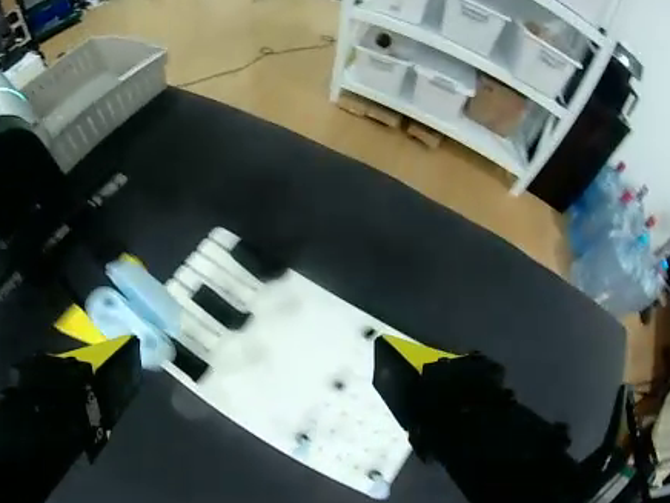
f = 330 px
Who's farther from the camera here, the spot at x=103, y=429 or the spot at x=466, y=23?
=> The spot at x=466, y=23.
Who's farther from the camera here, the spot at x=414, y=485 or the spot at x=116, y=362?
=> The spot at x=414, y=485.
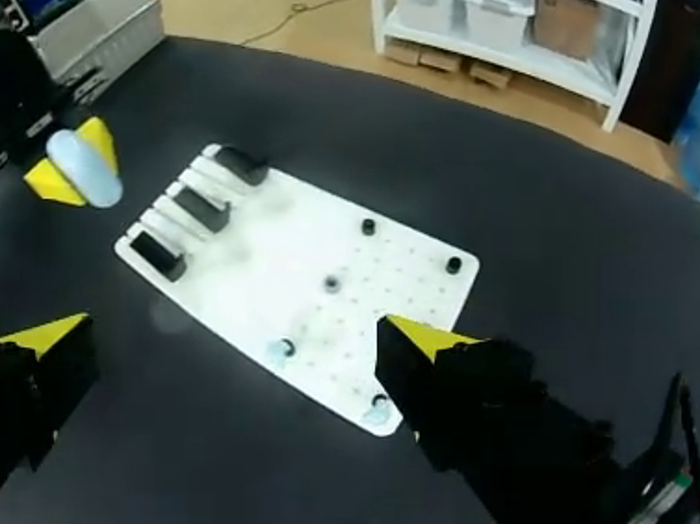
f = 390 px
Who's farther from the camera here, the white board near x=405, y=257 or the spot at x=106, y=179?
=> The white board near x=405, y=257.
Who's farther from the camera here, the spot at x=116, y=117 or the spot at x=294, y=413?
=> The spot at x=116, y=117.
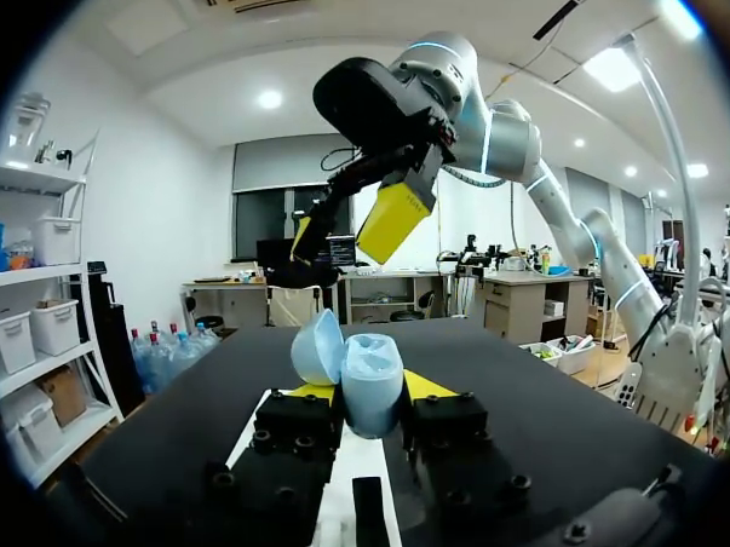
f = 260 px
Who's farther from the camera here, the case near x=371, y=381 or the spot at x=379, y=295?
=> The spot at x=379, y=295.
